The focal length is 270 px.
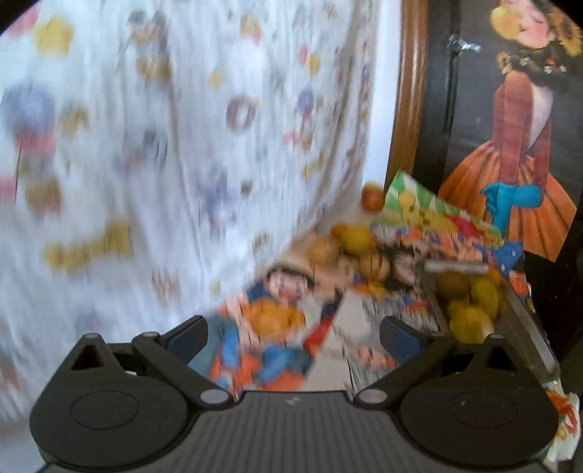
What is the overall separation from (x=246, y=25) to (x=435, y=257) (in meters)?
0.52

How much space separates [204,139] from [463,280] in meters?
0.41

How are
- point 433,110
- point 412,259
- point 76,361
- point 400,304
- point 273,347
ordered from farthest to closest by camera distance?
point 433,110
point 412,259
point 400,304
point 273,347
point 76,361

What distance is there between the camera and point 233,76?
7.73 inches

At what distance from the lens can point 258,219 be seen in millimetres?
304

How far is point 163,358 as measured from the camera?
75 millimetres

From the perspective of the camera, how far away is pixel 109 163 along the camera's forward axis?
0.463 ft

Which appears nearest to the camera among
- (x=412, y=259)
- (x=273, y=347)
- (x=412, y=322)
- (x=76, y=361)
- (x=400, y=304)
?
(x=76, y=361)

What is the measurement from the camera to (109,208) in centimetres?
15.2

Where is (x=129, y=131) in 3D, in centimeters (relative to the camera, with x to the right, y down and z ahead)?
(-11.0, -8.2, 14.4)

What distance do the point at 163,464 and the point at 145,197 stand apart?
0.18 metres

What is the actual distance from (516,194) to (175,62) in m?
1.06

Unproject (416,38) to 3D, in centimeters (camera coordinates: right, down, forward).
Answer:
(33.4, -57.9, 50.1)

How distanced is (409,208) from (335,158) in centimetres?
33.7

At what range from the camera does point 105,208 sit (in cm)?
14.9

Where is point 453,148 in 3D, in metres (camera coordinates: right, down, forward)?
(0.563, -0.364, 0.780)

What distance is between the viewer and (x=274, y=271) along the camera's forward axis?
421mm

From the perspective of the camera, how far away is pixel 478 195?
0.80 meters

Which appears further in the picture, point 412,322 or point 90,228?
point 412,322

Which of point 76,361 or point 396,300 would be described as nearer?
point 76,361

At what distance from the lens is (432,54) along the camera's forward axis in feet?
2.15

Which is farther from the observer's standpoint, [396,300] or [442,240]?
[442,240]

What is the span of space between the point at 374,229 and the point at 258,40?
1.556 ft
